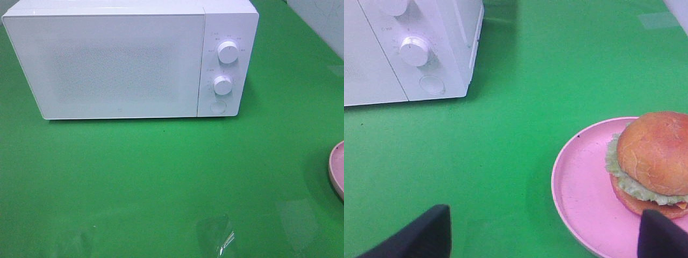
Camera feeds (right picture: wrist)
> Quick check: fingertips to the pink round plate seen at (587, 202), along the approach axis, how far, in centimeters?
Around 23.5 cm to go.
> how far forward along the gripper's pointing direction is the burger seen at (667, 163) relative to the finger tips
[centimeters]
About 17.9 cm, forward only.
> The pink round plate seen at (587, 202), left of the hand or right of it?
right
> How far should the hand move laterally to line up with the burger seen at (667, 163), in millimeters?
Something like 116 mm right.
